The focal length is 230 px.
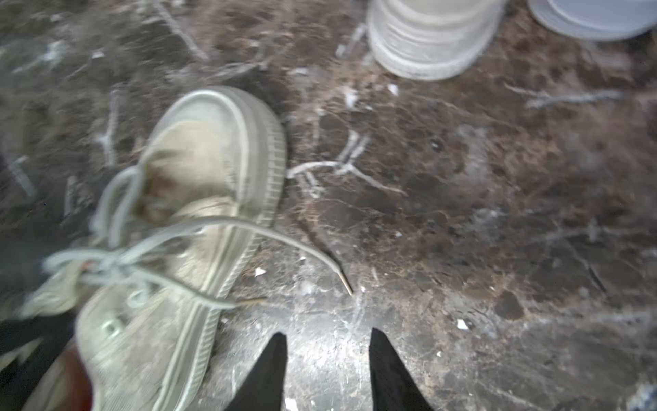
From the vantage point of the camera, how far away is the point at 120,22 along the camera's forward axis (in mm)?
223

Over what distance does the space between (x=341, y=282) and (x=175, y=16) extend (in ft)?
0.861

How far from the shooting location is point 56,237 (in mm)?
237

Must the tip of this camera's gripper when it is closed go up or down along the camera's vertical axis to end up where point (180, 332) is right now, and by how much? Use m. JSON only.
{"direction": "down", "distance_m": 0.018}

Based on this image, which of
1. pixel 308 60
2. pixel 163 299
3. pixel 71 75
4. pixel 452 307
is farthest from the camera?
pixel 71 75

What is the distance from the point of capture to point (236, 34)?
0.637ft

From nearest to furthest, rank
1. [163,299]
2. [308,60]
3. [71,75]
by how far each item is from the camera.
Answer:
1. [163,299]
2. [308,60]
3. [71,75]

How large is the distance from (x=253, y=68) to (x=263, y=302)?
179 millimetres

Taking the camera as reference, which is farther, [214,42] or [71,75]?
[71,75]

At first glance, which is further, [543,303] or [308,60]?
[308,60]

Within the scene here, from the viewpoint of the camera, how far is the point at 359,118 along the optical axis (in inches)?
6.70

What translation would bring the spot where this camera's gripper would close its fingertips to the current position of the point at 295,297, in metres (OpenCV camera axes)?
(-0.023, 0.012, 0.084)

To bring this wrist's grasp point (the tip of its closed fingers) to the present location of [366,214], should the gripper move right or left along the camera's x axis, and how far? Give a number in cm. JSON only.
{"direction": "right", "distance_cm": 3.0}

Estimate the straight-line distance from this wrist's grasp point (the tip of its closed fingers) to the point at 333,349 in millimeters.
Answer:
89

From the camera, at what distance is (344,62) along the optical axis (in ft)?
0.569

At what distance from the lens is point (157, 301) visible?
0.131m

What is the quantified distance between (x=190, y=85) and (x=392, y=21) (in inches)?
6.82

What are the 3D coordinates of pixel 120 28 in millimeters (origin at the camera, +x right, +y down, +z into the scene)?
(-197, -164, 222)

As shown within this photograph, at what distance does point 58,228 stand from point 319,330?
285 millimetres

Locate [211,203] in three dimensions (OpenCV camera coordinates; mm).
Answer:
(-69, -4, 141)

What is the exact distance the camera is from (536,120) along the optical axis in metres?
0.145

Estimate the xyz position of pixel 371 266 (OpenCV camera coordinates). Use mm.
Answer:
(34, 37, 167)

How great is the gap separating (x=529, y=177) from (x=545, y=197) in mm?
14

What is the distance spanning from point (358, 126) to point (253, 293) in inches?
5.78

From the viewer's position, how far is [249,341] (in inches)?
7.37

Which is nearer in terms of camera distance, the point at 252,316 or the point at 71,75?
the point at 252,316

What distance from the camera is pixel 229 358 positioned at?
19.1 cm
